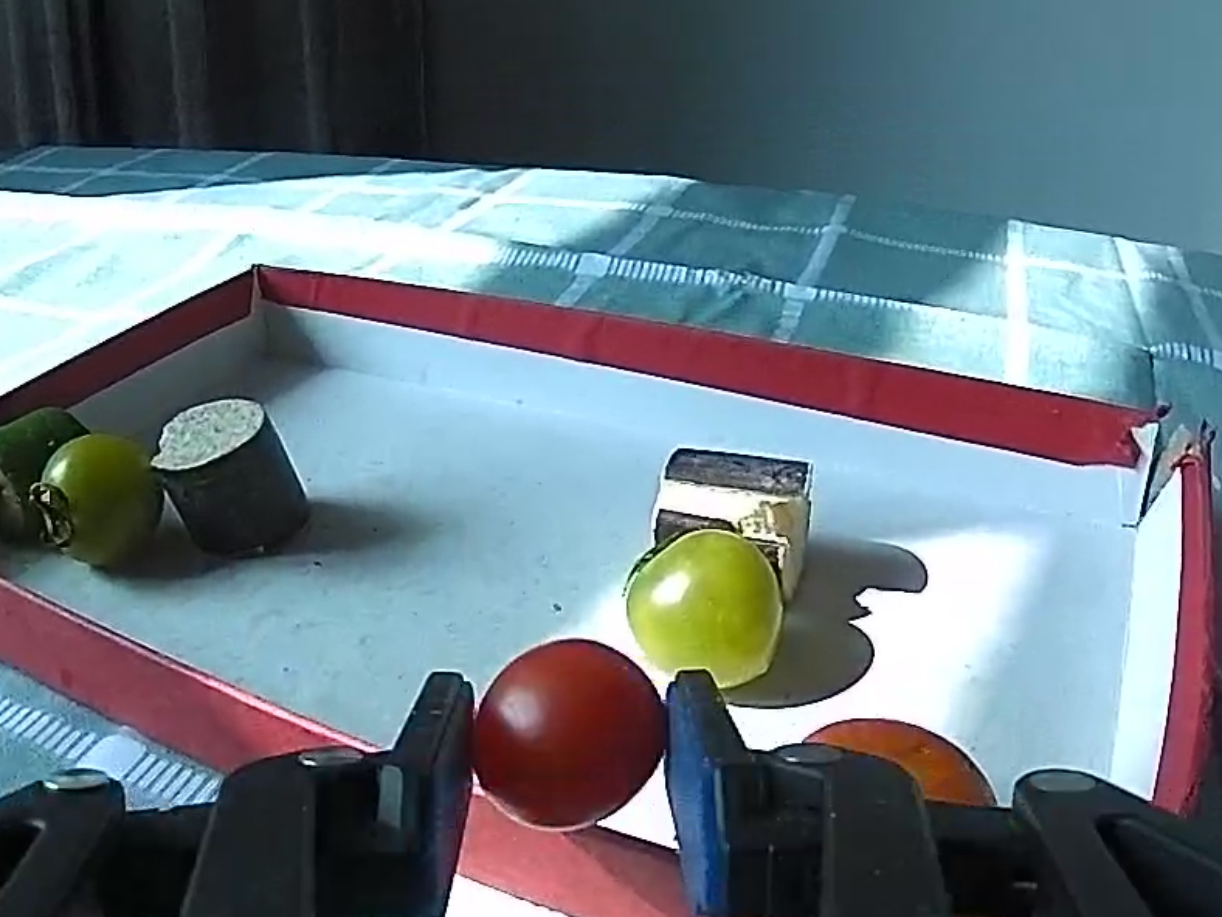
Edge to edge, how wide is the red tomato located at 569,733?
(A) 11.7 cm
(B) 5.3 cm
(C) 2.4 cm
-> C
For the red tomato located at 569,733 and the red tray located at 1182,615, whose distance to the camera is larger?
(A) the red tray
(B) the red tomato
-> A
